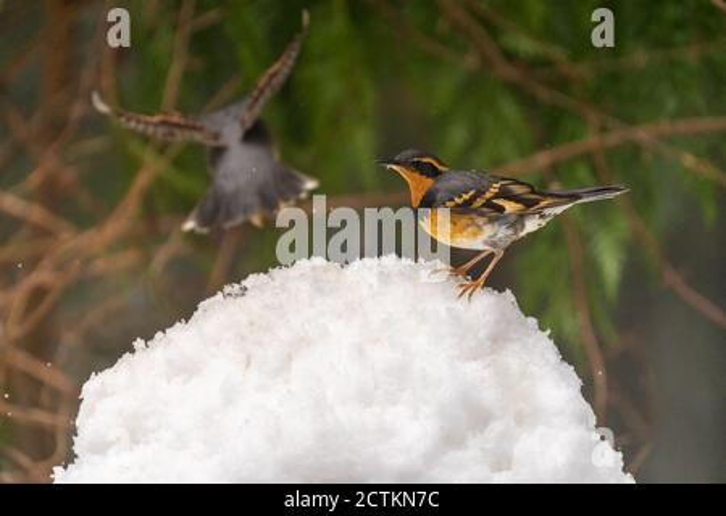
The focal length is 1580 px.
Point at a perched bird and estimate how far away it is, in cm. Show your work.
Pixel: (479, 208)
Endpoints: (383, 163), (621, 192)
Span in the image = sqrt((621 - 383)^2 + (192 - 163)^2) = 240 px
Physical span: about 22.0 cm
Distance from the camera = focal length * physical span / span in the image = 1580 * 22.0 / 240 = 144.8 cm
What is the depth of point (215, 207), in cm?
199.9
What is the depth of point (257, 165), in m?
1.99
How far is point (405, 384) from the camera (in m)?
1.36
